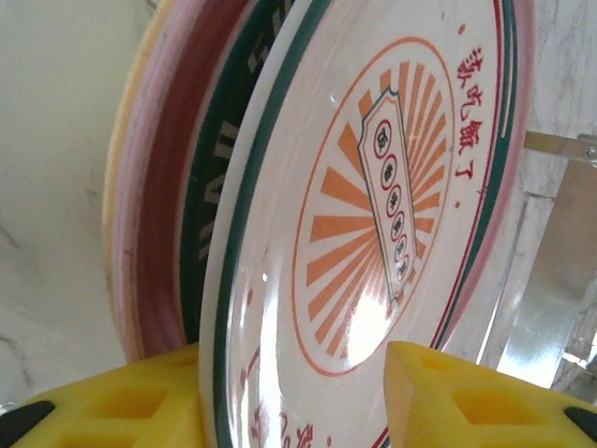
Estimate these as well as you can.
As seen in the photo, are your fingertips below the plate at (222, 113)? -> Yes.
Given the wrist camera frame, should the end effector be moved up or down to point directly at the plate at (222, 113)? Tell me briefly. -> In the picture, up.
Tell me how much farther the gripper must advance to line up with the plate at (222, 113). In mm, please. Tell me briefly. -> 14 millimetres more.
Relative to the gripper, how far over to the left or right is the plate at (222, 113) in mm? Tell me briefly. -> 17 millimetres to the left, more or less.
